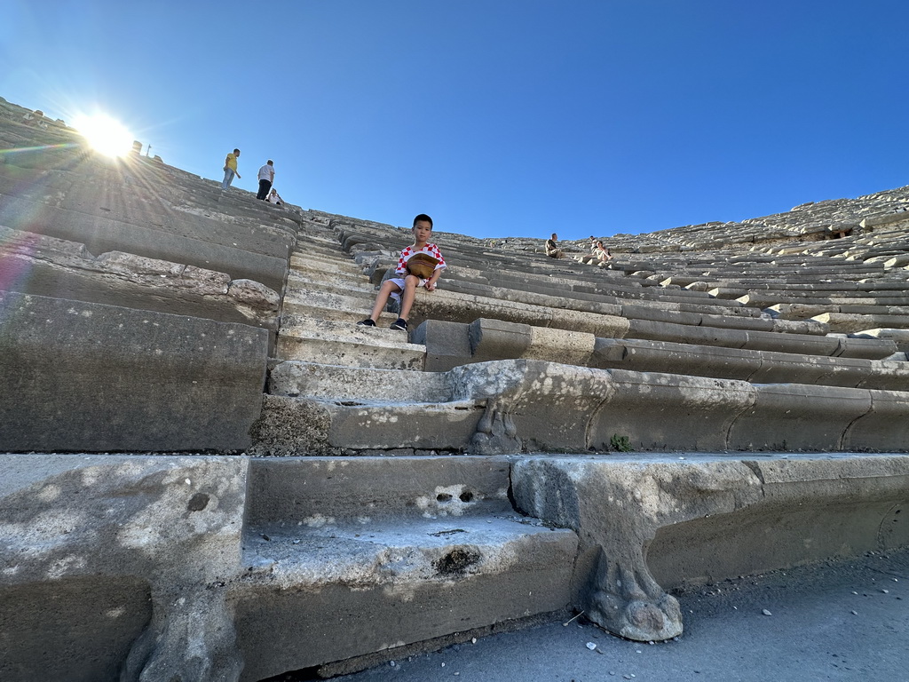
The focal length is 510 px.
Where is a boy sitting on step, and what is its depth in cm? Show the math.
Location: (409, 277)
Endpoints: (375, 326), (431, 219)
Size in pixels = sqrt((431 - 375)^2 + (326 - 219)^2) = 121 px
Physical size: about 73.7 cm
Distance = focal length * physical size / size in pixels = 510 * 73.7 / 121 = 310.6 cm
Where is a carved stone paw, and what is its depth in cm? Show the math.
Location: (635, 606)
Endpoints: (594, 590), (681, 626)
Size in pixels = sqrt((681 - 594)^2 + (626 - 590)^2) = 94 px
Physical size: about 26.6 cm
Distance = focal length * physical size / size in pixels = 510 * 26.6 / 94 = 144.3 cm
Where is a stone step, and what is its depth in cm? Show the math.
Location: (348, 344)
Endpoints: (277, 337), (424, 352)
Size in pixels = sqrt((424 - 277)^2 + (352 - 337)^2) = 148 px
Physical size: about 69.0 cm
Distance = focal length * physical size / size in pixels = 510 * 69.0 / 148 = 237.8 cm
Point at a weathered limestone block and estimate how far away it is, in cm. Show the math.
Location: (628, 527)
Endpoints: (516, 501), (755, 497)
Size in pixels = sqrt((755 - 516)^2 + (501 - 497)^2) = 239 px
Physical size: about 73.1 cm
Distance = focal length * physical size / size in pixels = 510 * 73.1 / 239 = 156.0 cm
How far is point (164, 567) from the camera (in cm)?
111.8
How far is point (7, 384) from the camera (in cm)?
136.8
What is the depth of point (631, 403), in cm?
217.9
